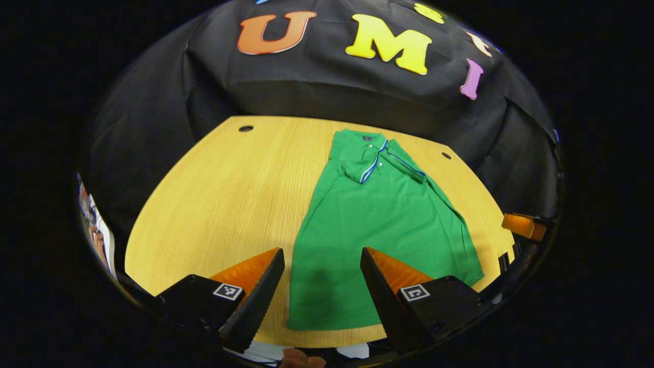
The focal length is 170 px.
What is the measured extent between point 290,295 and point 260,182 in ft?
0.802

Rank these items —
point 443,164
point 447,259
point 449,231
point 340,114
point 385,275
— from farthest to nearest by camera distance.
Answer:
point 340,114
point 443,164
point 449,231
point 447,259
point 385,275

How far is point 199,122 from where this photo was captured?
0.562m

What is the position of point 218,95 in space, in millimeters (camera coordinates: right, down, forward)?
(-465, -449, 483)

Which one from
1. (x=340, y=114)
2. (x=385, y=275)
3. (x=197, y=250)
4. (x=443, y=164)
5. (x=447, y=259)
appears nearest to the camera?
(x=385, y=275)

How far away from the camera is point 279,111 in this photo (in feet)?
1.917

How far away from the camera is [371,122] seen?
0.625 m

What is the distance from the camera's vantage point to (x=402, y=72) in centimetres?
42.4

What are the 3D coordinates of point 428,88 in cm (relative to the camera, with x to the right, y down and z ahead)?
(42.0, -45.7, 45.2)

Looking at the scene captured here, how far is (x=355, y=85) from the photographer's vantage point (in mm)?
491

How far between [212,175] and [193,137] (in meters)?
0.533

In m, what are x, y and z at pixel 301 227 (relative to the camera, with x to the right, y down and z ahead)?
(-0.039, 0.073, 0.251)

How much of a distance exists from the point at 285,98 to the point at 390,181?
0.516m

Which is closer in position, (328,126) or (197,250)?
(197,250)

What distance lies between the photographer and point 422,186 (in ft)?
1.212

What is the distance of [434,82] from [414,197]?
57.6 centimetres

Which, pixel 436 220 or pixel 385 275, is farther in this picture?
pixel 436 220

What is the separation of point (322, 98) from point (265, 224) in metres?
0.545

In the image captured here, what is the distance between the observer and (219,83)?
434 mm

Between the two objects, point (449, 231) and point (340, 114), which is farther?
point (340, 114)

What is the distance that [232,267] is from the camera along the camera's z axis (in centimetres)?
9.7

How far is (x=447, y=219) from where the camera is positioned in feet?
0.968

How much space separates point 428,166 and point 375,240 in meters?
0.383
